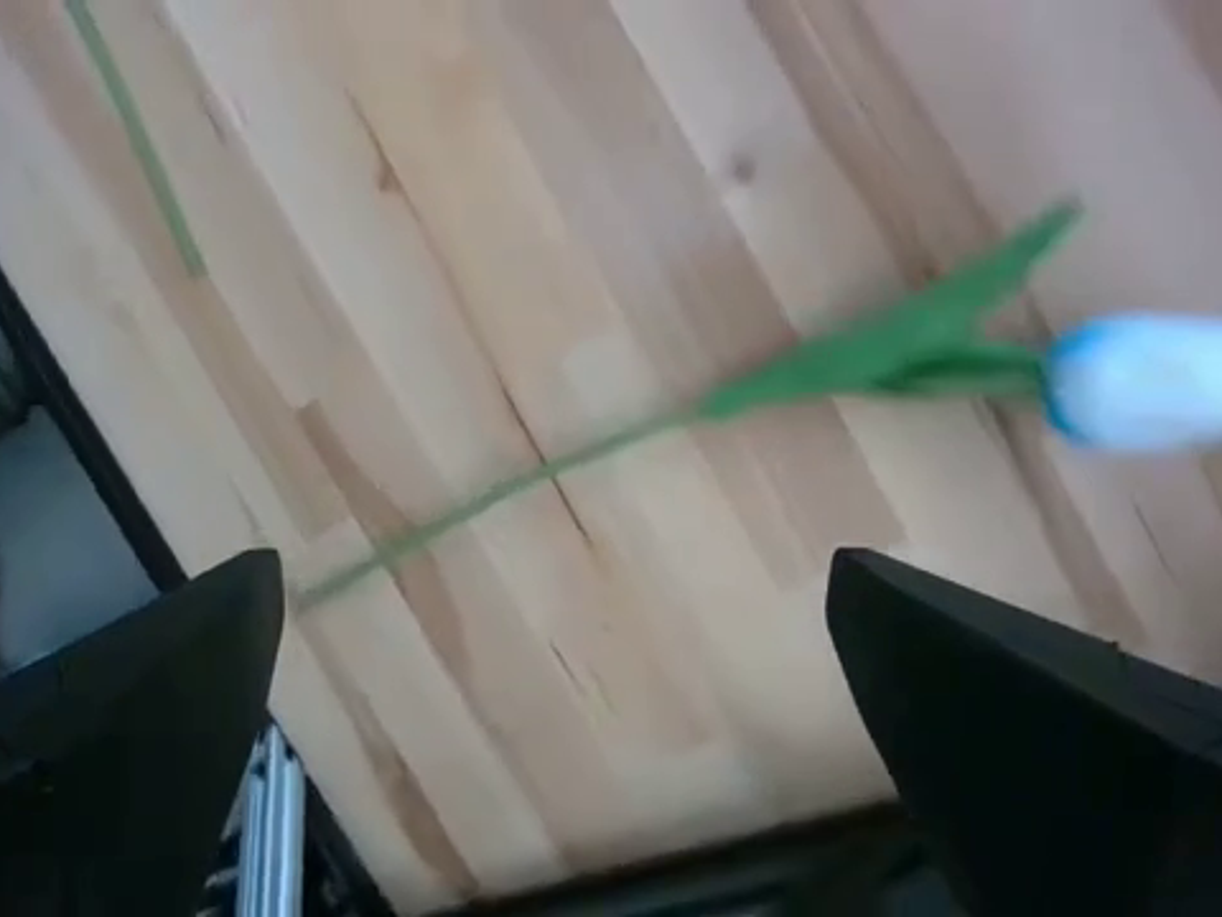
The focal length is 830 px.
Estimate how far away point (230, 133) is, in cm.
30.3
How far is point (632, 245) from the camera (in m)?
0.261
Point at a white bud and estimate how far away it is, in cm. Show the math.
Location: (1162, 383)
Endpoints: (1167, 314), (1167, 449)
Size in the image = 449 - 314 = 135 px
Real size ≈ 3.2 cm
Depth = focal length × real size / size in the image = 830 × 3.2 / 135 = 19.7 cm
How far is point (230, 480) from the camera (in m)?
0.348
